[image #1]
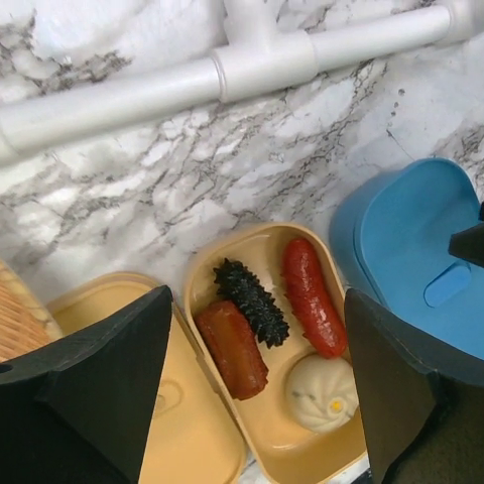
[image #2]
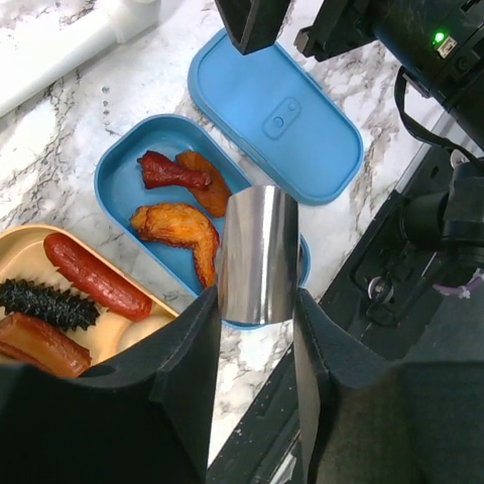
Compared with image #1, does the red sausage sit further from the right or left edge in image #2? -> right
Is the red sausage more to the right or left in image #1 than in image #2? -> right
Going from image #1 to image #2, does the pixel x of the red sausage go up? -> no
